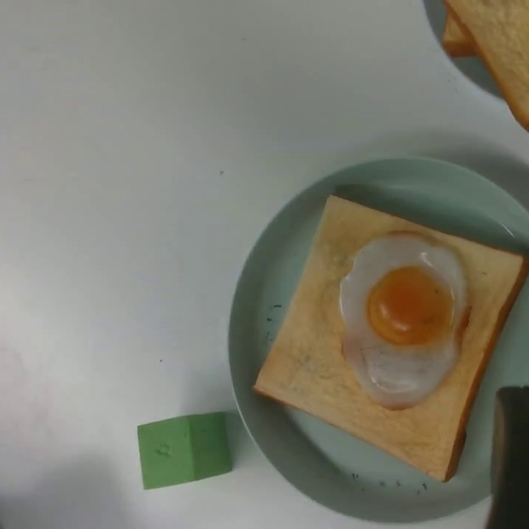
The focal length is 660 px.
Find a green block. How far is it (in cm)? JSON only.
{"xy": [183, 441], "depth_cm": 35.9}
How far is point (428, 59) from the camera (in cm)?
37.2
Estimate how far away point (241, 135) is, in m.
0.41
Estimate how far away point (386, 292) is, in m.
0.33
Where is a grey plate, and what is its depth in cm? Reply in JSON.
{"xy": [431, 192], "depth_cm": 35.4}
